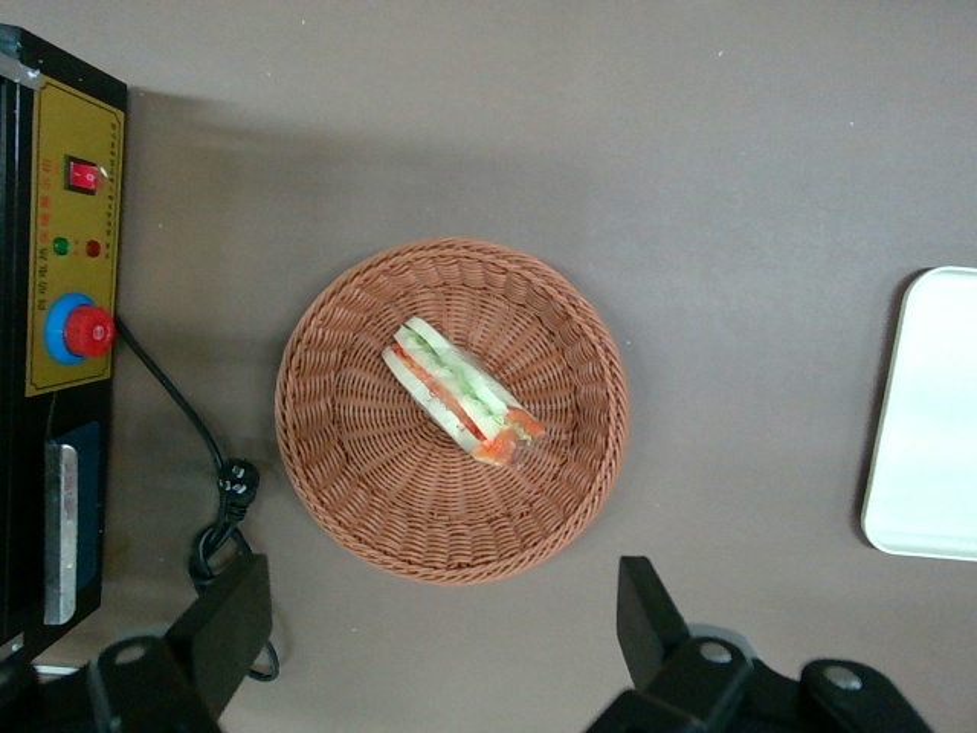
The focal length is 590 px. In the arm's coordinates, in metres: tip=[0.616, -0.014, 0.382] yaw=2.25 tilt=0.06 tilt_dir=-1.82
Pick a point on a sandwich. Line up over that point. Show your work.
Sandwich: at (457, 390)
Going straight down, the gripper lands at: (487, 401)
Gap right in the image ≈ -0.023 m
Gap up in the image ≈ 0.005 m
Image right, in the arm's axes = (cos(yaw), sin(yaw)) = (cos(2.25), sin(2.25)) = (-0.628, 0.778)
Image up, in the arm's axes = (-sin(yaw), cos(yaw)) = (-0.778, -0.628)
Move = gap right × image right + gap up × image up = -0.023 × (-0.628, 0.778) + 0.005 × (-0.778, -0.628) = (0.011, -0.021) m
Target = tip + move = (0.616, -0.014) + (0.011, -0.021) = (0.627, -0.035) m
Distance to move = √(0.011² + (-0.021)²) = 0.024 m
Lined up before moving (within 0.02 m)? 0.024 ≥ 0.02, so no
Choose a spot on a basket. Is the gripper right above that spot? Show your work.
Basket: at (350, 458)
Going straight down, the gripper lands at: (487, 401)
Gap right in the image ≈ -0.129 m
Gap up in the image ≈ -0.068 m
Image right, in the arm's axes = (cos(yaw), sin(yaw)) = (cos(2.25), sin(2.25)) = (-0.628, 0.778)
Image up, in the arm's axes = (-sin(yaw), cos(yaw)) = (-0.778, -0.628)
Move = gap right × image right + gap up × image up = -0.129 × (-0.628, 0.778) + (-0.068) × (-0.778, -0.628) = (0.134, -0.058) m
Target = tip + move = (0.616, -0.014) + (0.134, -0.058) = (0.750, -0.072) m
Distance to move = √(0.134² + (-0.058)²) = 0.146 m
Lined up (within 0.02 m)? 0.146 ≥ 0.02, so no
